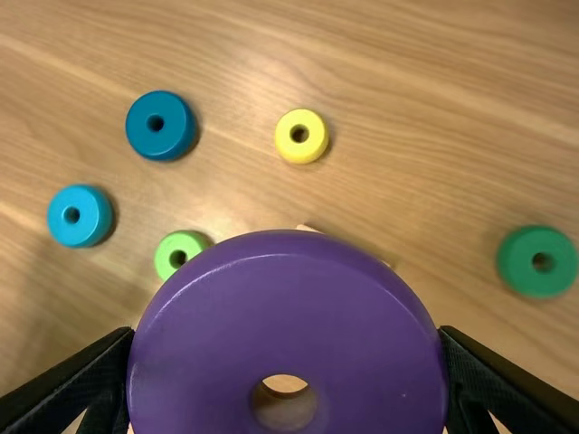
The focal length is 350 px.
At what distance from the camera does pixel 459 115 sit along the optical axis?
0.305 meters

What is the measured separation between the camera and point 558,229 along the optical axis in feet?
0.950

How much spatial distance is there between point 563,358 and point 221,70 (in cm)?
39.2

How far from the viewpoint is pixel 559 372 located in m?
0.284

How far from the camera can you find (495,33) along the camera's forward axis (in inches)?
11.97

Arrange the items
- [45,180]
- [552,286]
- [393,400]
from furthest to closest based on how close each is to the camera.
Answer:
[45,180], [552,286], [393,400]

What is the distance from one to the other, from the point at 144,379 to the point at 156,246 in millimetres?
286

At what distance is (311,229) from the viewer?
0.309 m

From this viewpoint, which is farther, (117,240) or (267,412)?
(117,240)

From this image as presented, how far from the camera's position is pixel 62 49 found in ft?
1.206

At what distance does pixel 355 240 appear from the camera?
1.027ft

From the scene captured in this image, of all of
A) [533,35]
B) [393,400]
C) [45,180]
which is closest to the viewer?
[393,400]

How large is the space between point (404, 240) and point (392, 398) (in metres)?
0.246

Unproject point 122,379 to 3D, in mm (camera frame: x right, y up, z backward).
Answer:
(-30, -30, -65)

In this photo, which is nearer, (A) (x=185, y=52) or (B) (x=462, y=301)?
(B) (x=462, y=301)

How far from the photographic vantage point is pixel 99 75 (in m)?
0.360

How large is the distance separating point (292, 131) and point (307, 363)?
0.259m

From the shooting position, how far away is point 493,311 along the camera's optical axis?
0.294 meters

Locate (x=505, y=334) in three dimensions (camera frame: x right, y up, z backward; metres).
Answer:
(0.186, -0.097, -0.291)

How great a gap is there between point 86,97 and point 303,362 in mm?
387

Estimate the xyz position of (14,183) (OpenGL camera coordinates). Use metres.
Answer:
(-0.286, 0.037, -0.368)

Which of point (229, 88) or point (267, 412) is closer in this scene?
point (267, 412)
